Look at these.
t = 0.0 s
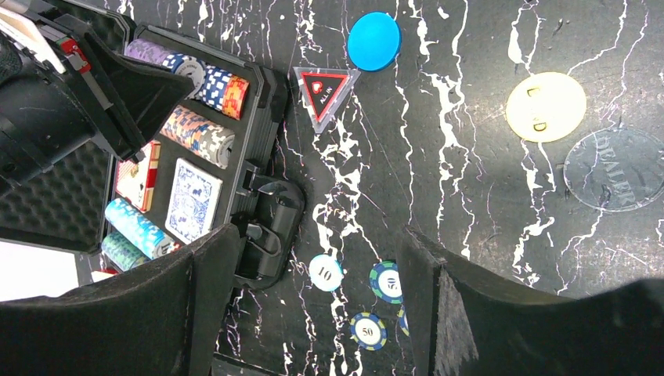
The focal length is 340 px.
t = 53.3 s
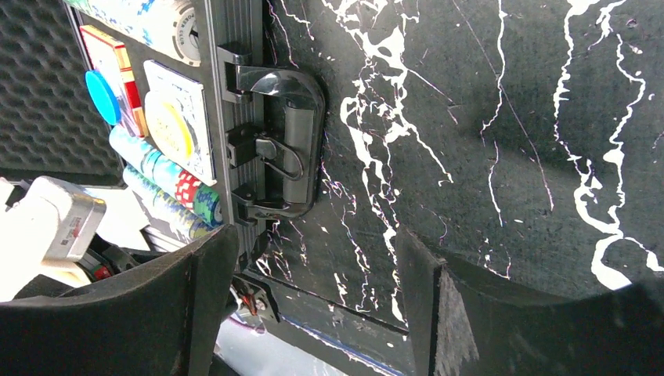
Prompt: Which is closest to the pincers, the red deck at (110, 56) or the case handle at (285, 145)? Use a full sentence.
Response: Between the red deck at (110, 56) and the case handle at (285, 145), the closer to the fingers is the case handle.

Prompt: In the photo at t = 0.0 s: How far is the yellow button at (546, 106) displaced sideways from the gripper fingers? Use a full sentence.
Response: Compared with the fingertips, the yellow button at (546, 106) sits off to the side by 16.5 cm right.

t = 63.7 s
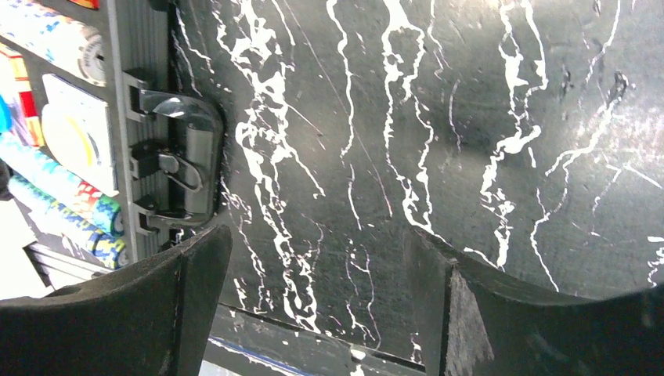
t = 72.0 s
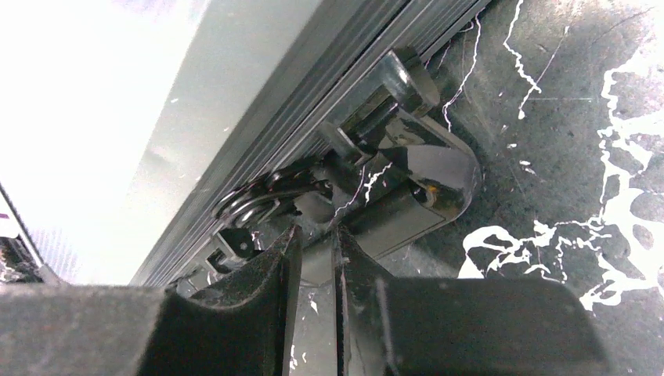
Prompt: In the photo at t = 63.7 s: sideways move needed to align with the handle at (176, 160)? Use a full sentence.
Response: The horizontal offset in the image from the tool tip to the handle at (176, 160) is 12.6 cm left.

